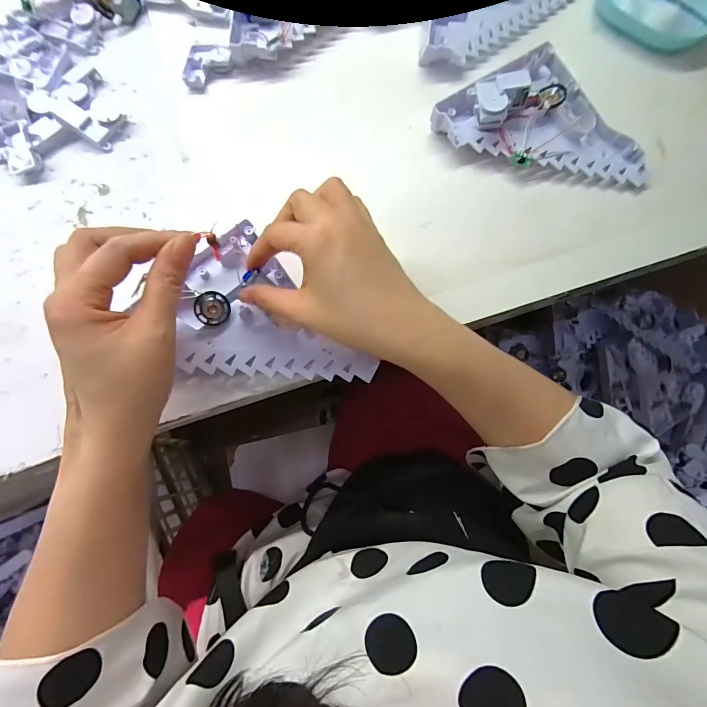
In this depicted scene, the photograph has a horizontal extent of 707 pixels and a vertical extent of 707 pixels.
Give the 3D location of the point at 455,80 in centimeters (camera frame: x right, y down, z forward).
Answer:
(10.1, -27.2, 37.6)

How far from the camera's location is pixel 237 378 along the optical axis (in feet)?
0.975

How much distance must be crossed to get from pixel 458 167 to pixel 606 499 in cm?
29.7

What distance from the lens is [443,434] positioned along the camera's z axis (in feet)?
1.550

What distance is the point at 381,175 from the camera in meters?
0.338

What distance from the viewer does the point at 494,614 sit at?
8.48 inches

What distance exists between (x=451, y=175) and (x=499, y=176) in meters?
0.047

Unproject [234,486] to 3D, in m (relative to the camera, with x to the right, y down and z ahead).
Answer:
(-0.177, 0.198, 0.561)

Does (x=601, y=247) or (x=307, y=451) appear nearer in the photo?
(x=601, y=247)

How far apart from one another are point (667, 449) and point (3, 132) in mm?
938

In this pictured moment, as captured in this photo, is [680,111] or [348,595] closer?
[348,595]

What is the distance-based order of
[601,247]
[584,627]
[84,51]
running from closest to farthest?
[584,627], [601,247], [84,51]

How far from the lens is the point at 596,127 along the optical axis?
0.345 metres

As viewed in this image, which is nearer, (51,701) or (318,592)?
(51,701)

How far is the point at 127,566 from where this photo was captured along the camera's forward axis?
0.817 feet

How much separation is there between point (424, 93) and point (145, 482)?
41.5 centimetres

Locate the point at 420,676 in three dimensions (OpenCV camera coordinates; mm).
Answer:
(37, 181, 211)

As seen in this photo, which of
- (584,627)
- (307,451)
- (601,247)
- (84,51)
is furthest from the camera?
(307,451)

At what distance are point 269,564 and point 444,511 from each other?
18.7cm

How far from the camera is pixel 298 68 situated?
37.5cm

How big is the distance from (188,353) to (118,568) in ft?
0.482

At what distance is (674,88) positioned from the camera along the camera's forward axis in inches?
15.42

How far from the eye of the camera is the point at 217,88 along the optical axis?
369 mm
